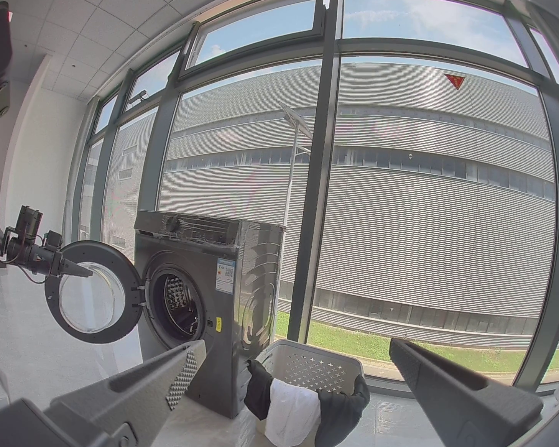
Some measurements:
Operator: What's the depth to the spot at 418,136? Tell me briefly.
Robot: The estimated depth of the spot at 418,136 from the camera is 88.7 cm.
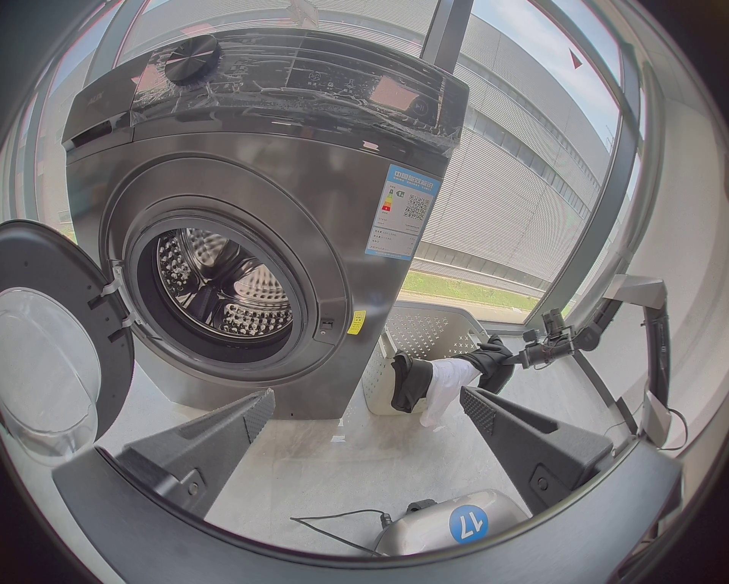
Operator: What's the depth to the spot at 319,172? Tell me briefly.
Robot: The estimated depth of the spot at 319,172 from the camera is 19.0 cm.
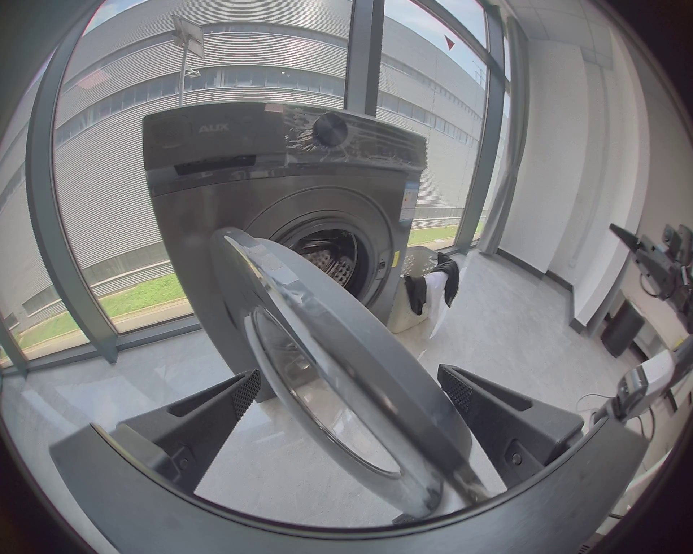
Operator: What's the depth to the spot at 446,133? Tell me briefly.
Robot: The estimated depth of the spot at 446,133 from the camera is 110.7 cm.
